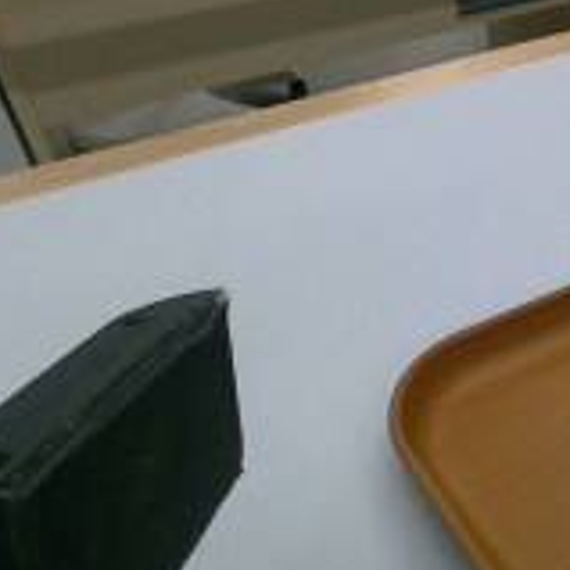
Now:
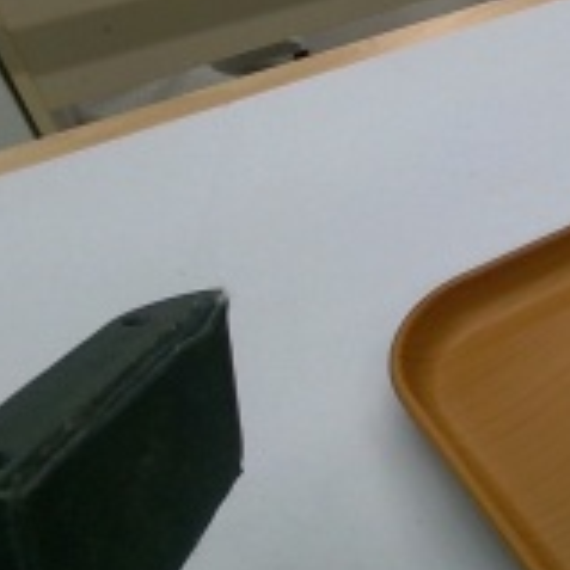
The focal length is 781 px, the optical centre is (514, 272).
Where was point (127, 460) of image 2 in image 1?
on the gripper
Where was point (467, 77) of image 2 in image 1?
[468, 128]
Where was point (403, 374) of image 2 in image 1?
[401, 427]
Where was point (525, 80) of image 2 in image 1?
[524, 135]
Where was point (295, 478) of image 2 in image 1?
[291, 526]
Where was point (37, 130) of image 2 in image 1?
[33, 156]
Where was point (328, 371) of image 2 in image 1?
[325, 418]
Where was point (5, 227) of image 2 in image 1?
[6, 256]
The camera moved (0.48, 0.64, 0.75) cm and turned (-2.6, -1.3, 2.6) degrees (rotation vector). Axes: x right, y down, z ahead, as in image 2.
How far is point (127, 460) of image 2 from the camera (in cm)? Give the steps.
Same point in image 1: it moves with the camera, so can't triangulate
Estimated depth ≈ 7.1 cm
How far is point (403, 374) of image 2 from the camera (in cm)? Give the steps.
Same point in image 1: (401, 427)
Lens distortion: small
Corrected for the turn = (401, 427) rotated by (2.6, 1.3, -2.6) degrees = (426, 395)
Shift in x = 426 - 403 = 23 px
Pixels from centre = 426 - 514 = -88 px
Depth = (focal length * move right - pixels from centre * move ahead) / shift = (781 * 0.48 - (-88) * 0.75) / 23 = (374.88 - (-66)) / 23 = 440.88 / 23 = 19.2 cm
